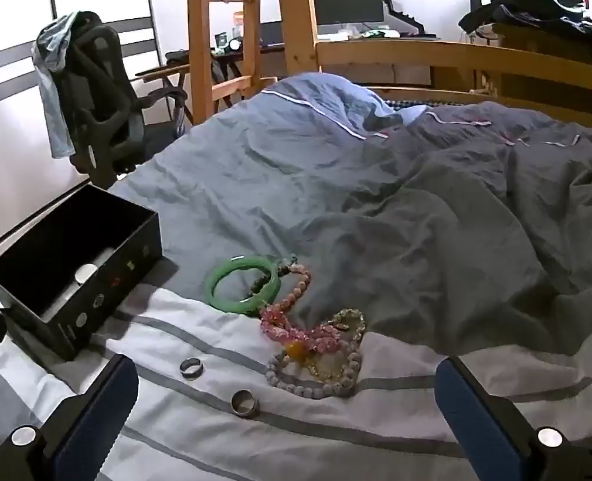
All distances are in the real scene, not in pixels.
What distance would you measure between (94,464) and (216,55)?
2.13 m

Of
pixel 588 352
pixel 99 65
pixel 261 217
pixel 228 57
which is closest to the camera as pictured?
pixel 588 352

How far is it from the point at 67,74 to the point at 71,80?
3.6 cm

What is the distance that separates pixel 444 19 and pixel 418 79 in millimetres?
420

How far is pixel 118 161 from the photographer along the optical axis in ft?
4.84

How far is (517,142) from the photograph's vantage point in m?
0.56

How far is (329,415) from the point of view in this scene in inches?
8.48

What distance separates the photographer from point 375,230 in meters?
0.38

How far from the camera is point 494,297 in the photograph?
0.26 m

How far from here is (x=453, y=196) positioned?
15.63 inches

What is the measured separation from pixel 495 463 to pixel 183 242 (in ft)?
1.33

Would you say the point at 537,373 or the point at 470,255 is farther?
the point at 470,255

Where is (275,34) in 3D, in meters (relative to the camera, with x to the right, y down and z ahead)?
(-0.113, -1.225, 1.906)

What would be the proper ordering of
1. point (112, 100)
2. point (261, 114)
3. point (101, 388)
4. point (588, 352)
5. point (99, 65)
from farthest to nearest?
point (112, 100), point (99, 65), point (261, 114), point (588, 352), point (101, 388)

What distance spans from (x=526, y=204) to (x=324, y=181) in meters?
0.27

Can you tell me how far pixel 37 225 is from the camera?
1.062ft

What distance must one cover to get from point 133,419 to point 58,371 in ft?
0.33

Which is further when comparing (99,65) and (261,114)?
(99,65)

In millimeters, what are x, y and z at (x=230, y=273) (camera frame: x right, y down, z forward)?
(-68, 34, 373)

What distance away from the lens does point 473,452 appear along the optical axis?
73 mm

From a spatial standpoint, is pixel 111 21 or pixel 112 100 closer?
pixel 112 100

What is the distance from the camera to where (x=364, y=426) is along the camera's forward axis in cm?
20.1

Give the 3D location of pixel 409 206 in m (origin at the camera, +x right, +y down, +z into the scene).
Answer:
(0.136, -0.042, 0.420)
